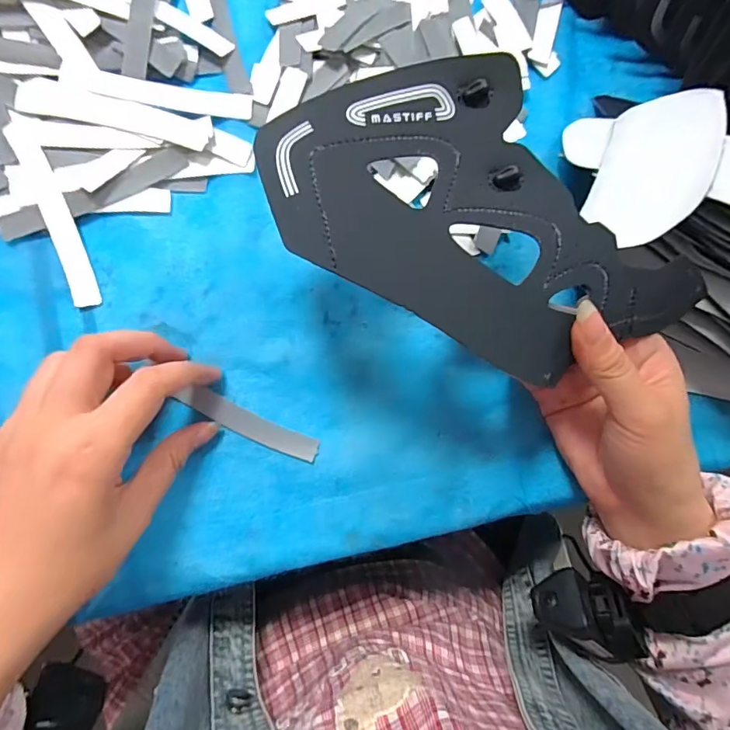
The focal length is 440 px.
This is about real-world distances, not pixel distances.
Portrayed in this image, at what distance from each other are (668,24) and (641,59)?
2.4 centimetres

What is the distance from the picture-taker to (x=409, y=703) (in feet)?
0.65

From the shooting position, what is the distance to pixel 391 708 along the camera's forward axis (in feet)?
0.65

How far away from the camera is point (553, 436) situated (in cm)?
26.1

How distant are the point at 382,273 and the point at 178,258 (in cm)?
13.6

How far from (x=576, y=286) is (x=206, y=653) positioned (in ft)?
0.95

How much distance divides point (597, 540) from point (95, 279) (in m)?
0.32

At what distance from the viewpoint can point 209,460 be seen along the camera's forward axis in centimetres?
24.6

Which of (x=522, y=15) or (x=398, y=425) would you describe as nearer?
(x=398, y=425)

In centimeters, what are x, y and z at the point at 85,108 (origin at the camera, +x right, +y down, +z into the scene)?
(-15.8, -14.5, 25.0)

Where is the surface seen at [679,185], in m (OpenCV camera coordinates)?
(0.150, -0.085, 0.211)

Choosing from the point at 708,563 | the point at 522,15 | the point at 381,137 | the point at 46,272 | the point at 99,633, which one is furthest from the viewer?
the point at 99,633

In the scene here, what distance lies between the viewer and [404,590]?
33.4cm

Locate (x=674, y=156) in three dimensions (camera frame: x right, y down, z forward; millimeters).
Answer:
(157, -106, 225)

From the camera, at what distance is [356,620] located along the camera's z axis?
0.32 m

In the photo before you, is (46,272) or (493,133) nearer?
(493,133)

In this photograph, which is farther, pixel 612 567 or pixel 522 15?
pixel 522 15

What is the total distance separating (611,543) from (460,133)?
0.23 meters

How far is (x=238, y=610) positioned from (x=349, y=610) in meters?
0.08

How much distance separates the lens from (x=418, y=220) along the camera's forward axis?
187mm

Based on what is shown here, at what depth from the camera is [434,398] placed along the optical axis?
0.26 metres

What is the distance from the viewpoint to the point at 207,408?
0.25m

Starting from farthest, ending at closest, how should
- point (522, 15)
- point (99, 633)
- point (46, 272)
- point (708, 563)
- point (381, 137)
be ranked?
point (99, 633) > point (522, 15) > point (46, 272) > point (708, 563) > point (381, 137)
